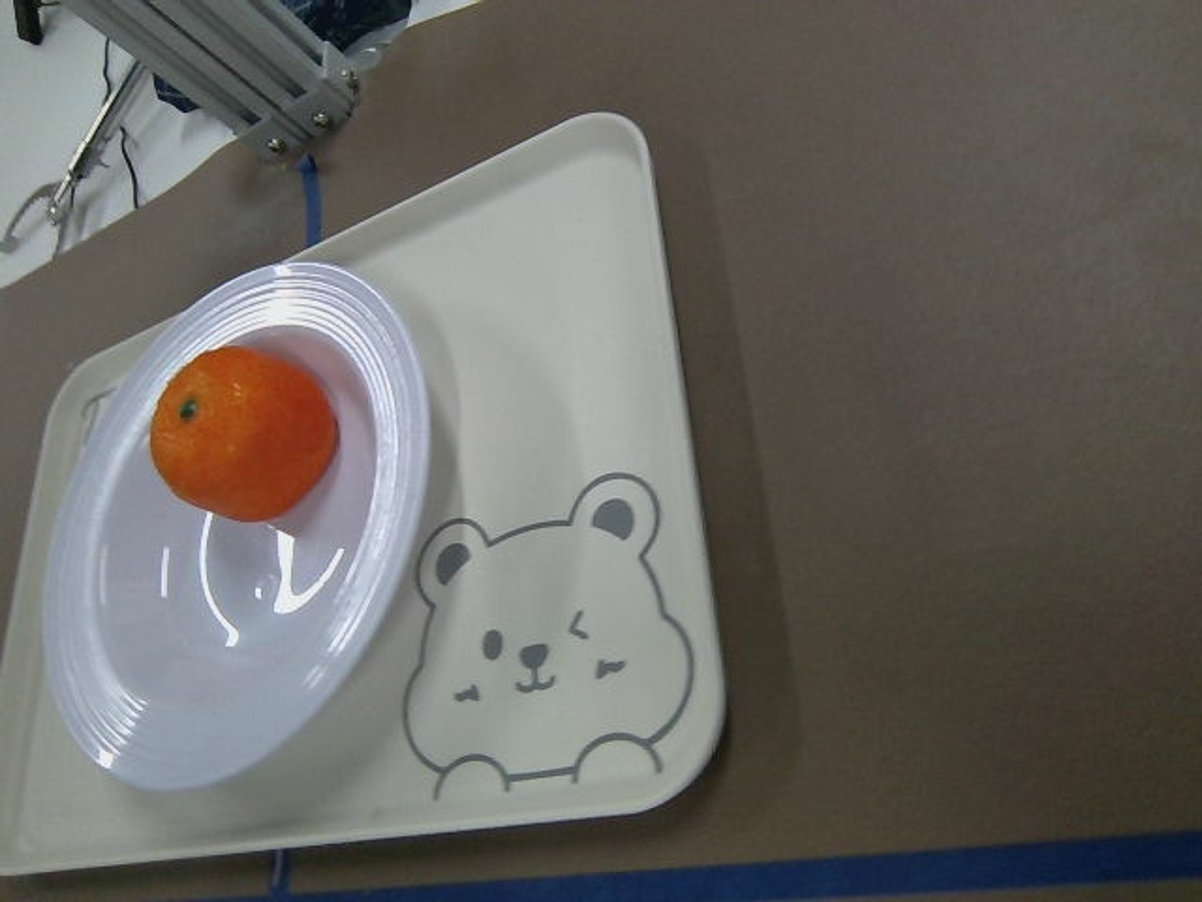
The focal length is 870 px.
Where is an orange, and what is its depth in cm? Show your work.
Pixel: (243, 433)
Edge pixels: (162, 396), (325, 471)
Span in the image = √((325 - 162)² + (471 - 396)²) = 179 px
Real span ≈ 7.0 cm
Distance from the camera = focal length · real span / span in the image = 870 · 7.0 / 179 = 34.0 cm
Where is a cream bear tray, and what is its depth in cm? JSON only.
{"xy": [583, 318], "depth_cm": 34.0}
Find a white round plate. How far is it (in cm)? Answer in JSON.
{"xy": [228, 733], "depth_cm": 35.3}
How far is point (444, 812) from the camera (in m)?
0.296
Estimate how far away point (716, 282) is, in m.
0.316
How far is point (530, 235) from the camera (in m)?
0.368
